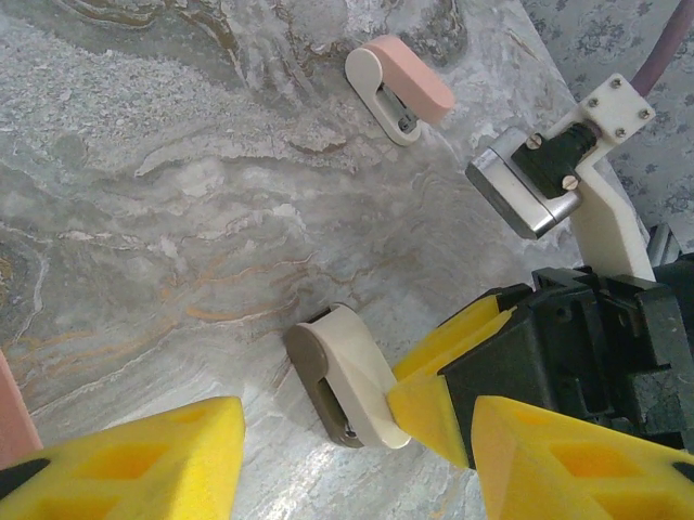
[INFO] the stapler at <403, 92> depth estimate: 10 inches
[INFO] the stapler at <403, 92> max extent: 2 inches
